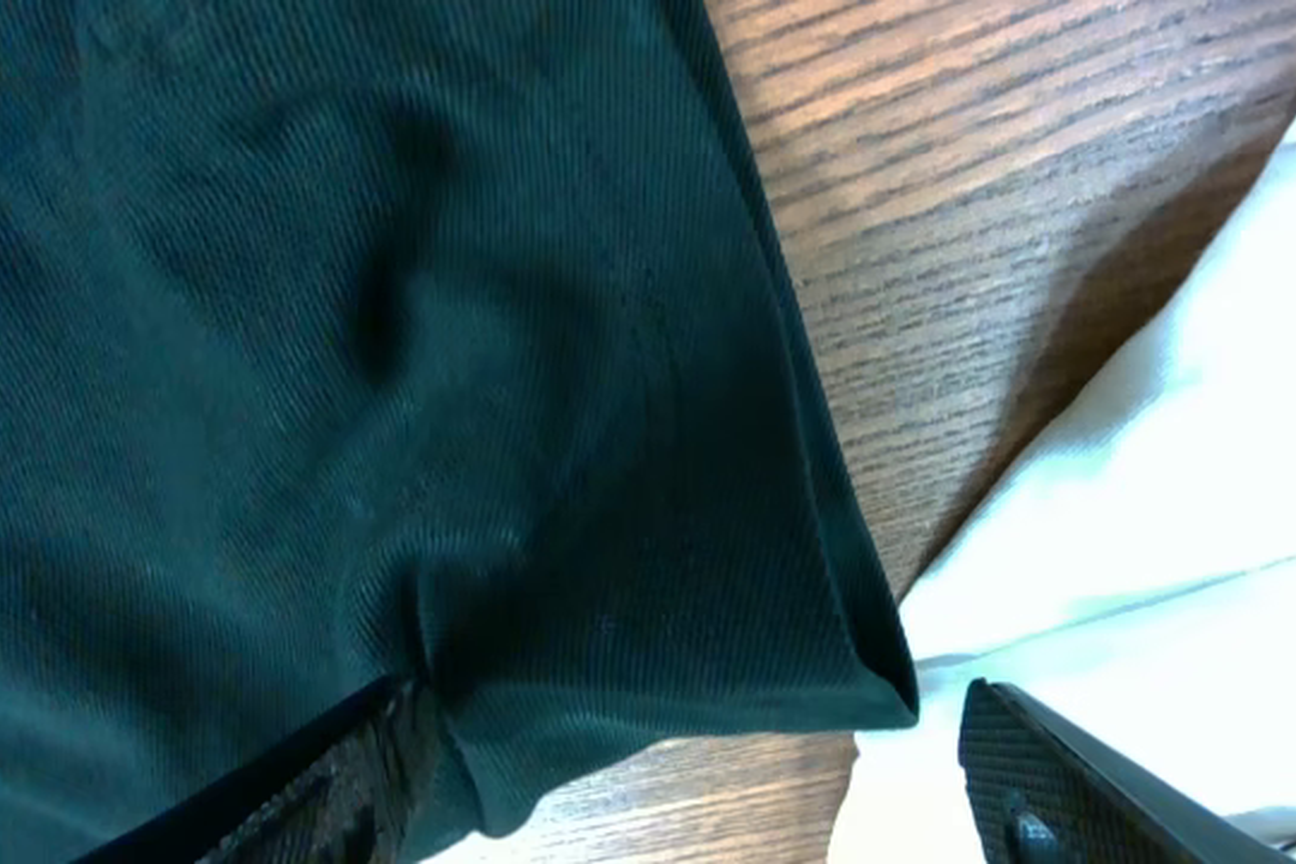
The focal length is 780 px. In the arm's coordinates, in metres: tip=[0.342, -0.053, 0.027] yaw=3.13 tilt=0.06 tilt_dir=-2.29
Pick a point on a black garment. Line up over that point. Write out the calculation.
Black garment: pixel (385, 423)
Spot straight below the gripper: (690, 621)
Gap right in the image ≈ -0.045 m
Gap up in the image ≈ 0.024 m
Image right, in the arm's axes = (cos(yaw), sin(yaw)) = (cos(3.13), sin(3.13)) = (-1.000, 0.012)
Image up, in the arm's axes = (-sin(yaw), cos(yaw)) = (-0.012, -1.000)
Move = gap right × image right + gap up × image up = -0.045 × (-1.000, 0.012) + 0.024 × (-0.012, -1.000) = (0.045, -0.025) m
Target = tip + move = (0.342, -0.053) + (0.045, -0.025) = (0.387, -0.078) m
Distance to move = √(0.045² + (-0.025)²) = 0.051 m
Already lined up (within 0.02 m)? 0.051 ≥ 0.02, so no
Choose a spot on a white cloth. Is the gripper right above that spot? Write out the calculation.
White cloth: pixel (1201, 574)
Spot straight below the gripper: (690, 621)
Gap right in the image ≈ 0.081 m
Gap up in the image ≈ 0.001 m
Image right, in the arm's axes = (cos(yaw), sin(yaw)) = (cos(3.13), sin(3.13)) = (-1.000, 0.012)
Image up, in the arm's axes = (-sin(yaw), cos(yaw)) = (-0.012, -1.000)
Move = gap right × image right + gap up × image up = 0.081 × (-1.000, 0.012) + 0.001 × (-0.012, -1.000) = (-0.081, 0.000) m
Target = tip + move = (0.342, -0.053) + (-0.081, 0.000) = (0.261, -0.053) m
Distance to move = √((-0.081)² + 0.000²) = 0.081 m
Lined up (within 0.02 m)? 0.081 ≥ 0.02, so no
